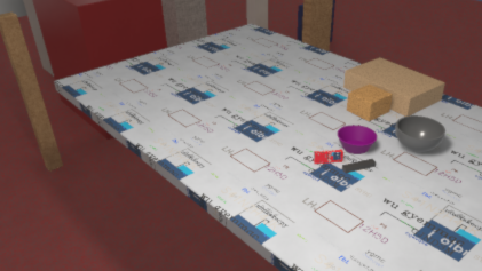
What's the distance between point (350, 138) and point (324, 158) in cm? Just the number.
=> 11
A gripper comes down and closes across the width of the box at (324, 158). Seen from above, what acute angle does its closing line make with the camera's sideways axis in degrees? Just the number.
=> 87
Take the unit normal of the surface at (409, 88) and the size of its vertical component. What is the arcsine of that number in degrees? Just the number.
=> 90
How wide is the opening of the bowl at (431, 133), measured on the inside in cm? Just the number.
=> 9
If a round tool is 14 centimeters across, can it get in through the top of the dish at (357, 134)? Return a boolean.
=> False
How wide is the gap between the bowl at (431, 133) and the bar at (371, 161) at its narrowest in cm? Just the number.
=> 7
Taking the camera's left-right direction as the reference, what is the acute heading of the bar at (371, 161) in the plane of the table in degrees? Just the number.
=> 17
